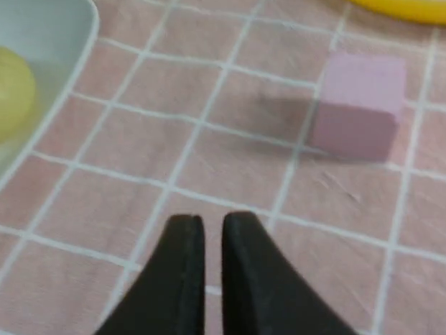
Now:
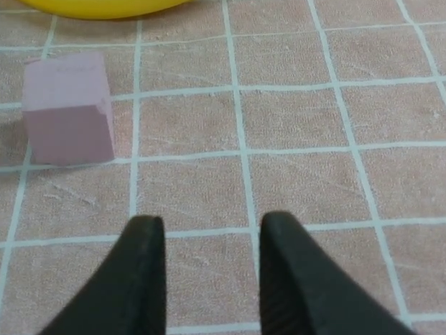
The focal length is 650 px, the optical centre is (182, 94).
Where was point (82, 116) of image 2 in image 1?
[376, 119]
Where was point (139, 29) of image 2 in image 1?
[435, 36]
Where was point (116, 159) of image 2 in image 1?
[389, 164]
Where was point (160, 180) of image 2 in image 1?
[431, 198]
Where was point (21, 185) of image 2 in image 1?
[292, 162]
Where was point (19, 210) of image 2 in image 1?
[287, 185]
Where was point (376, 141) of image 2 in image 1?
out of view
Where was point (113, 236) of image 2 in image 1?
[373, 240]
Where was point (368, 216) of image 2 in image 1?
out of view
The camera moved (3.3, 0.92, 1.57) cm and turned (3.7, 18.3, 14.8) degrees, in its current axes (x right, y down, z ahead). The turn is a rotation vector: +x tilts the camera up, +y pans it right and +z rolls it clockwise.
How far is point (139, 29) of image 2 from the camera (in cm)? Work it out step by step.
Same point in image 1: (435, 36)
Lens distortion: small
Corrected for the turn = (435, 36) rotated by (-3.7, -18.3, -14.8) degrees = (201, 48)
Disparity in x = 201 - 139 = 62 px
Pixels from centre = 201 - 182 = 19 px
Depth = (focal length × move right - pixels from centre × move ahead) / disparity = (650 × 3.3 - 19 × 1.57) / 62 = (2145 - 29.83) / 62 = 2115.17 / 62 = 34.1 cm
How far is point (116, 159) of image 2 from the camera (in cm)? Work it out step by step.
Same point in image 1: (389, 164)
Lens distortion: small
Corrected for the turn = (389, 164) rotated by (-3.7, -18.3, -14.8) degrees = (193, 175)
Disparity in x = 193 - 116 = 77 px
Pixels from centre = 193 - 182 = 11 px
Depth = (focal length × move right - pixels from centre × move ahead) / disparity = (650 × 3.3 - 11 × 1.57) / 77 = (2145 - 17.27) / 77 = 2127.73 / 77 = 27.6 cm
